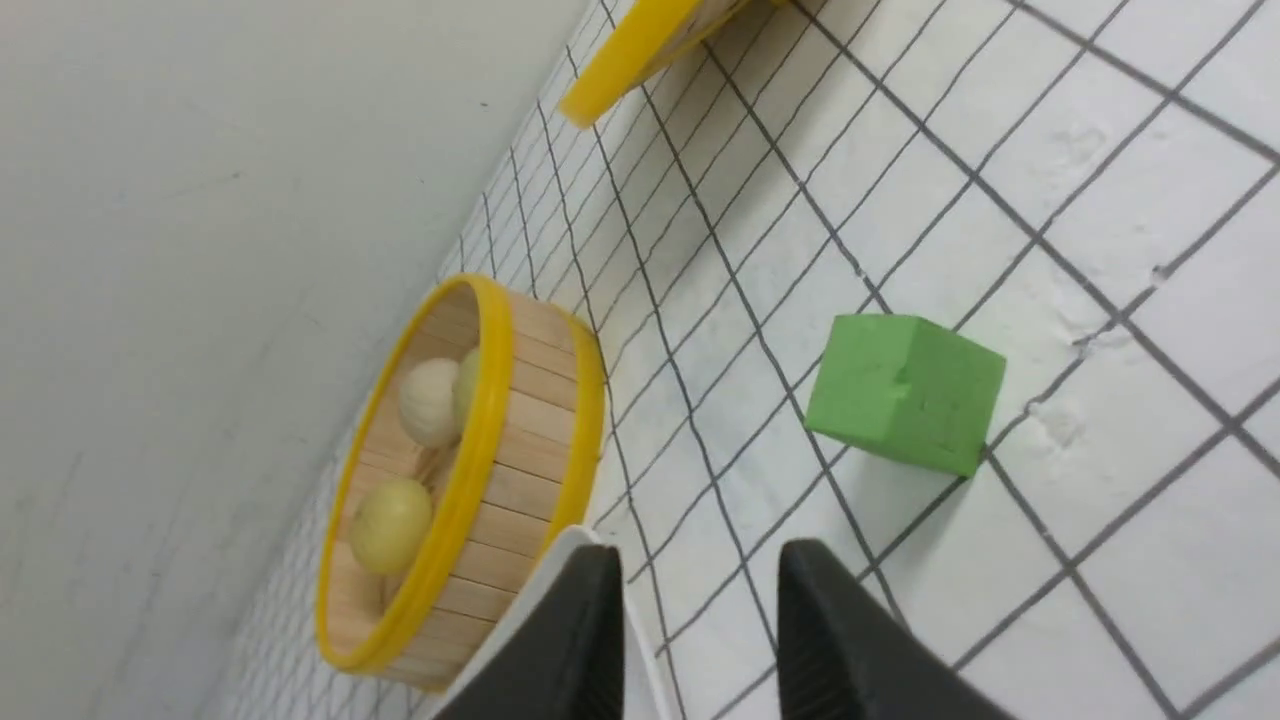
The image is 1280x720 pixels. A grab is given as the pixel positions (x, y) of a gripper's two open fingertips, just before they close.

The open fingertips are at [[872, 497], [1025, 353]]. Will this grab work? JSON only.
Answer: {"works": true}

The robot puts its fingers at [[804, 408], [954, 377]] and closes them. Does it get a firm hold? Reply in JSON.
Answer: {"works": false, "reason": "finger_hits_object"}

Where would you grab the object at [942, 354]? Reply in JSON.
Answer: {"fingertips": [[924, 298], [964, 515]]}

